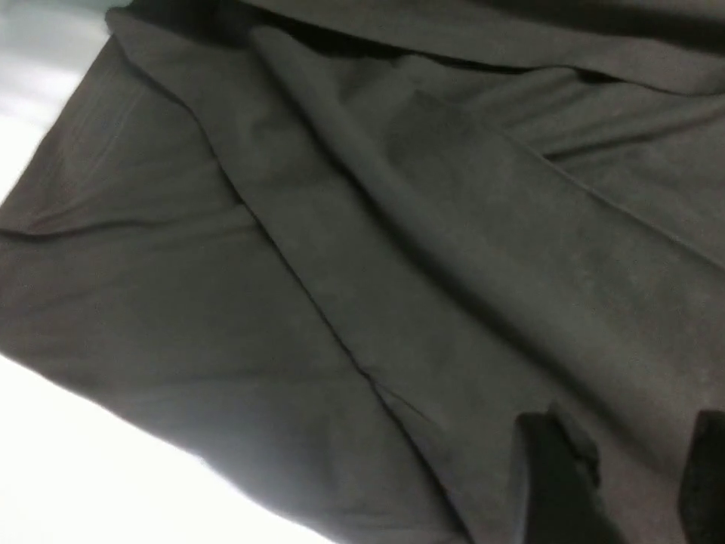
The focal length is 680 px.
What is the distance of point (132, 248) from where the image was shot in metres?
0.425

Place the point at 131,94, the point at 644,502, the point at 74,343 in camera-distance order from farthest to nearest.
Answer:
the point at 131,94
the point at 74,343
the point at 644,502

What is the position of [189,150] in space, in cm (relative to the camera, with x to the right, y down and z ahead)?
(-11.1, -7.7, 44.0)

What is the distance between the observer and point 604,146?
1.216ft

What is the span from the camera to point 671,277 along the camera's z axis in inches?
13.36

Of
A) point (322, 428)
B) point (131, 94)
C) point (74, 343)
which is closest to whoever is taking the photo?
point (322, 428)

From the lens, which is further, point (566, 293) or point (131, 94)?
point (131, 94)

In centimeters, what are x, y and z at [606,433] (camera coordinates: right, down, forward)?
(11.5, 7.6, 32.1)

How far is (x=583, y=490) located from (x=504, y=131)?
1.055ft

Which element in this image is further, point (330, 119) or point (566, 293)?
point (330, 119)

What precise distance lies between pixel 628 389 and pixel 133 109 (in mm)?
353

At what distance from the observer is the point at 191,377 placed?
1.266 feet

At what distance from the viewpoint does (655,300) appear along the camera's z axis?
0.337 meters

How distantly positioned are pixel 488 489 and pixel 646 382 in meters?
0.091

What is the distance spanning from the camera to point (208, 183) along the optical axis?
428 millimetres

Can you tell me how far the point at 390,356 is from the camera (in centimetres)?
35.9

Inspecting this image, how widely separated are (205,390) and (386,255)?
12.6cm

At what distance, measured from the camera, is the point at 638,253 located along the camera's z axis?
34.7 centimetres

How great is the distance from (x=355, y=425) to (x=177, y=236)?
16.3cm

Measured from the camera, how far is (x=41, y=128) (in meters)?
0.479

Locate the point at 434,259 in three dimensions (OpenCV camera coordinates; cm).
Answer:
(3.9, -0.7, 37.1)

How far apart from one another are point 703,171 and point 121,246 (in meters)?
0.335
